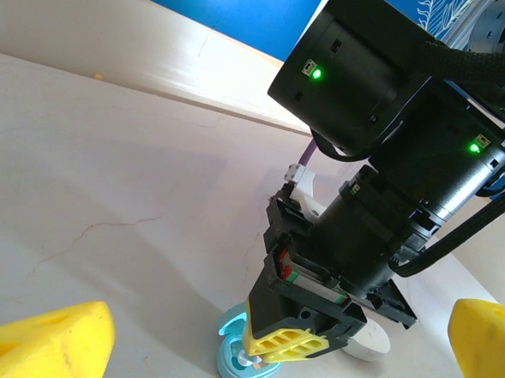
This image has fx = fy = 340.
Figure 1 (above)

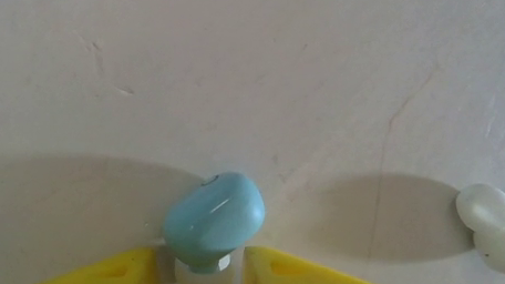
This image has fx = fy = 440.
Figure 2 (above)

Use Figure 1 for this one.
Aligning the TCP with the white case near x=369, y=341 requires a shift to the right.
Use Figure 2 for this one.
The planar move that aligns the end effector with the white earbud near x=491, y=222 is 7 cm to the right and 0 cm up.
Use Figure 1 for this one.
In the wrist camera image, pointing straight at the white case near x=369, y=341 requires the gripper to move down.
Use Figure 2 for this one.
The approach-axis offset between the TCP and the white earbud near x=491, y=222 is 1 cm.
